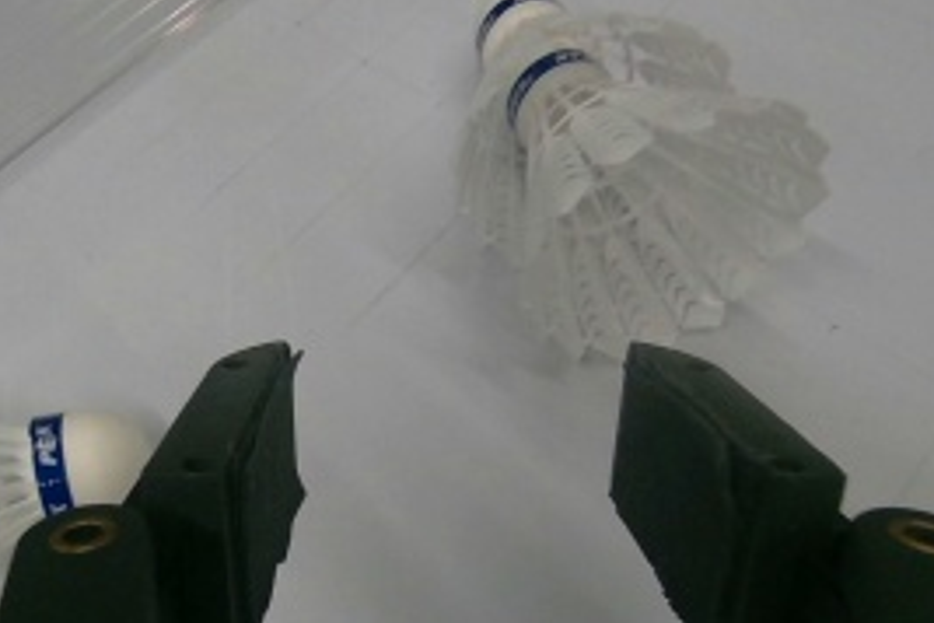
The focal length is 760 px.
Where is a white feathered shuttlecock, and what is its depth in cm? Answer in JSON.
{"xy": [641, 183], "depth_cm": 19.9}
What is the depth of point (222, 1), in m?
0.25
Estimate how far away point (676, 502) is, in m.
0.09
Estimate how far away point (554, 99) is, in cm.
17.0
